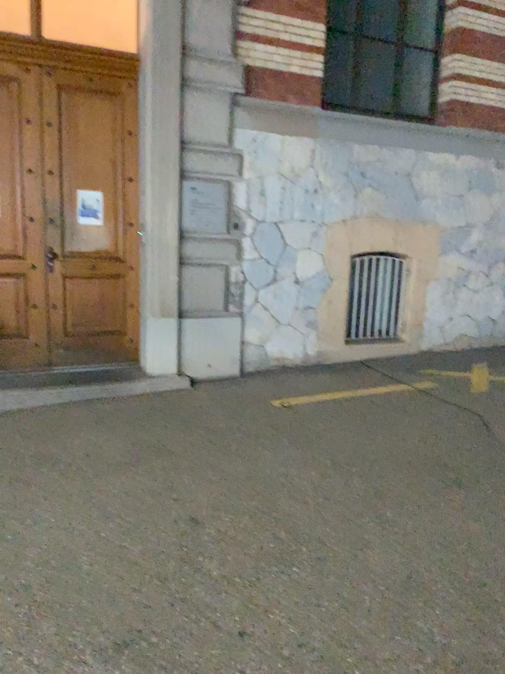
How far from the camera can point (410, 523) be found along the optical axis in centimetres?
299

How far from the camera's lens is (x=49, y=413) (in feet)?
14.9

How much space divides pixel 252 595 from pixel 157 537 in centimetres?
64

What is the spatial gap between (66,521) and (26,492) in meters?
0.45

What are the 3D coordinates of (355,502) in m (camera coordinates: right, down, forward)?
(0.59, 0.99, 3.19)

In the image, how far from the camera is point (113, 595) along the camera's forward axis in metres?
2.38

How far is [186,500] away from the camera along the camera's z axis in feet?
10.5

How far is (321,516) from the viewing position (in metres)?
3.05

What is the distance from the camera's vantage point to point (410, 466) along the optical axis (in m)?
3.68

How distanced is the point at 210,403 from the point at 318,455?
1.30 metres

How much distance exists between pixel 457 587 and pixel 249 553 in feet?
3.13

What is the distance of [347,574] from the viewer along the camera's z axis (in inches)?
101

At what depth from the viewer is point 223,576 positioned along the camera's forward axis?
252 centimetres

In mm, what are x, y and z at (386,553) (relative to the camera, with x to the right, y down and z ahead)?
(659, 1088, 2723)

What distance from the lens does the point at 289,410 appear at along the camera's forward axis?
467 centimetres

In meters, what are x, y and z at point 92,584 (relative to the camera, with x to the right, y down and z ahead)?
(-0.70, 1.12, 2.45)
